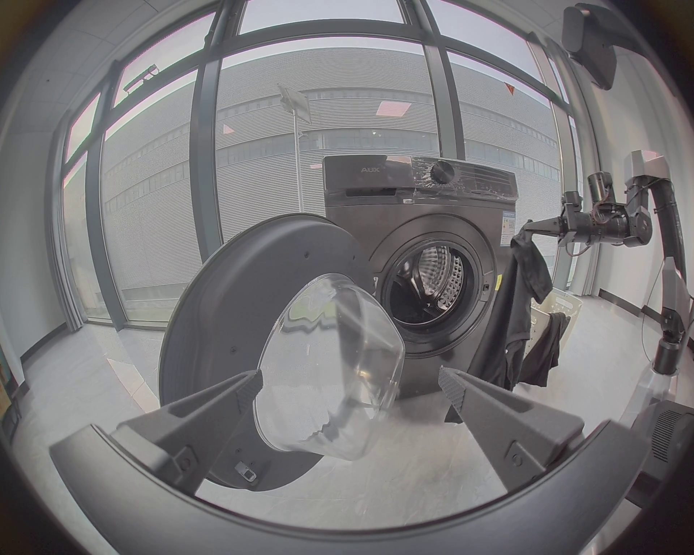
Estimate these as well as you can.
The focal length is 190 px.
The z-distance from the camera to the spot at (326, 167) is 39.2 cm.
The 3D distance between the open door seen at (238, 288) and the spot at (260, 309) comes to 3.1 cm.
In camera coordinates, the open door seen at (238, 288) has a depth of 14.4 cm.
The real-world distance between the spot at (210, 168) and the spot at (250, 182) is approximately 26.7 cm.
